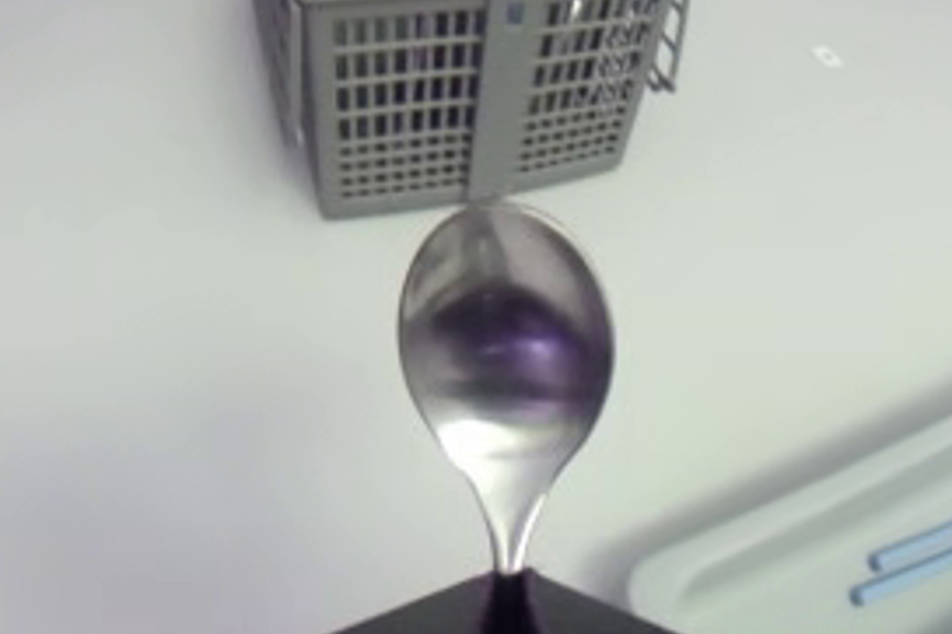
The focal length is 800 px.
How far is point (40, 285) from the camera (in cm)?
30.3
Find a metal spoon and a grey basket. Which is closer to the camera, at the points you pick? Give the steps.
Metal spoon: pixel (505, 320), depth ≈ 10.7 cm
Grey basket: pixel (460, 78), depth ≈ 28.5 cm
Depths: 10.7 < 28.5
Answer: metal spoon
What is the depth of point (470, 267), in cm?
10.8
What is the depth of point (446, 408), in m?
0.109
